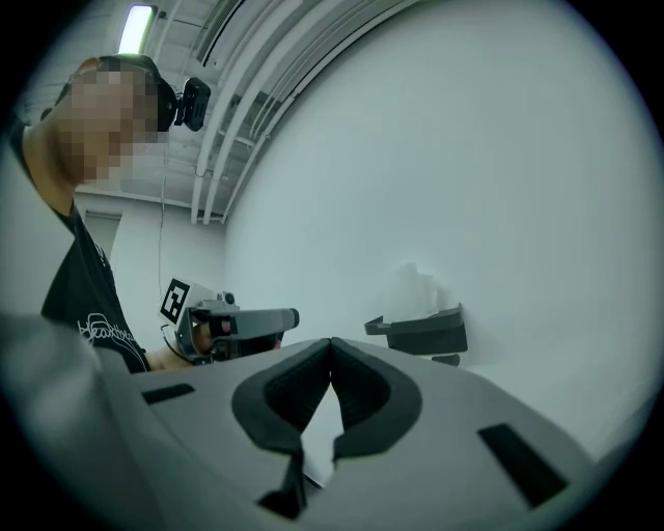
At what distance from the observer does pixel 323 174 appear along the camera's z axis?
55.5 centimetres

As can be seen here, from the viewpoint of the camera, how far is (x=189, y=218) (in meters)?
1.805

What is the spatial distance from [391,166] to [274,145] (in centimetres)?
111.4

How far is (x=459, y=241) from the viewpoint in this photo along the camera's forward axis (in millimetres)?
253

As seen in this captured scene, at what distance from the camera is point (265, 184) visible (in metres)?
1.015

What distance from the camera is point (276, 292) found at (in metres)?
0.737

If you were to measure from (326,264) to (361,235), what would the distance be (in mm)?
153

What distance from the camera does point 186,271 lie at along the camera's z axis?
5.272ft

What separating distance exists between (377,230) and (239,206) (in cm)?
173.6

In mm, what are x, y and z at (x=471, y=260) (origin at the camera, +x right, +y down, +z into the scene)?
(257, -5, 235)

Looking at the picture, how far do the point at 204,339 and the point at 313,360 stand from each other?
157mm

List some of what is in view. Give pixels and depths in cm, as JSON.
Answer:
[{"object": "roll", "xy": [421, 290], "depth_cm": 28.5}]

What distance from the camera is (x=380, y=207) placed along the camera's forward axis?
38.1 centimetres

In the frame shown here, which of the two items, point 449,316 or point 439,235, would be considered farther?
point 439,235

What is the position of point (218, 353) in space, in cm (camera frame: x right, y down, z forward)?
(-14.3, 11.3, 15.5)

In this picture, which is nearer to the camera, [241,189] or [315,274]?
[315,274]

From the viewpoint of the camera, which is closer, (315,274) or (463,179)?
(463,179)

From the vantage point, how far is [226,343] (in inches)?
6.64
